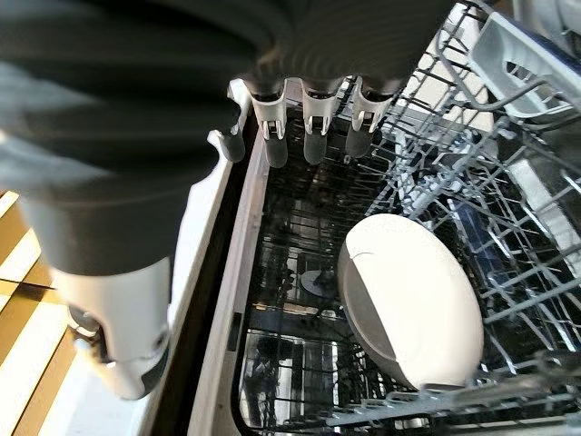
Depth to the spot at pixel <147, 246>, please.
Estimated at 6.1 centimetres.
how far behind the spot at pixel <299, 72>, depth-wise, is the spot at pixel <331, 170>?
by 46.0 centimetres
Find the depth of the spot at pixel <74, 159>.
Around 4.8 centimetres.
Determine the distance from the spot at pixel <147, 246> to the spot at pixel <359, 253>.
Looks like 32.6 centimetres.
Which is the more faraway one, the spot at pixel <359, 253> or the spot at pixel <417, 142>?
The spot at pixel <417, 142>.
The spot at pixel <186, 82> — depth?
The camera is 5.2 centimetres from the spot at pixel <186, 82>.
Distance from the spot at pixel <299, 72> to the spot at pixel <331, 170>?
Approximately 47.6 centimetres.
